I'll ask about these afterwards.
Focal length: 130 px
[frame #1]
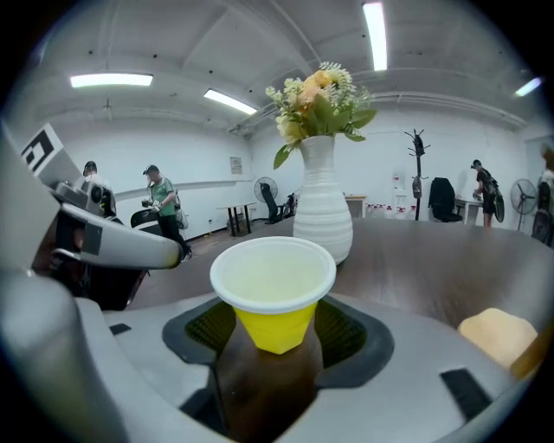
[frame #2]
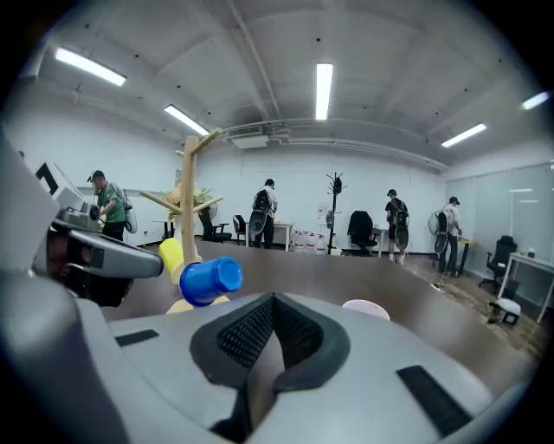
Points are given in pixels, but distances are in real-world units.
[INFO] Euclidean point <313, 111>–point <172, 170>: 13 feet
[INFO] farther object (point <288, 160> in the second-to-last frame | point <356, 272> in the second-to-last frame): point <288, 160> in the second-to-last frame
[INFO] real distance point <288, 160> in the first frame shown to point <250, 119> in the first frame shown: 5 feet
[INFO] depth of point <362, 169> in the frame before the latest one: 8 feet
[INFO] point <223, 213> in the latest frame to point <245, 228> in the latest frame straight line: 4 feet
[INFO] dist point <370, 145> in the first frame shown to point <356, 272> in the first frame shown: 11 feet
